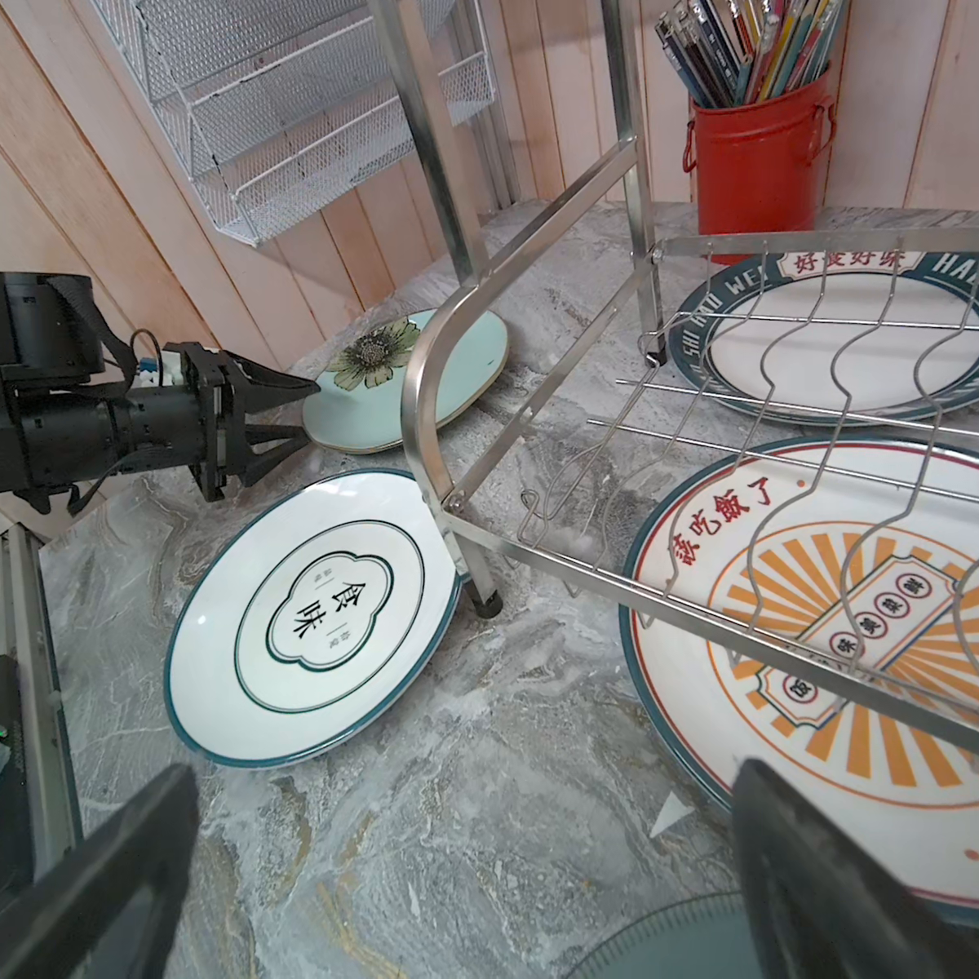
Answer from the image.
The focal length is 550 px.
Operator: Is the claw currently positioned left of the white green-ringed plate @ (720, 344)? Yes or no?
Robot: Yes
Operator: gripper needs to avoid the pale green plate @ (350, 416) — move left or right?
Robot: Right
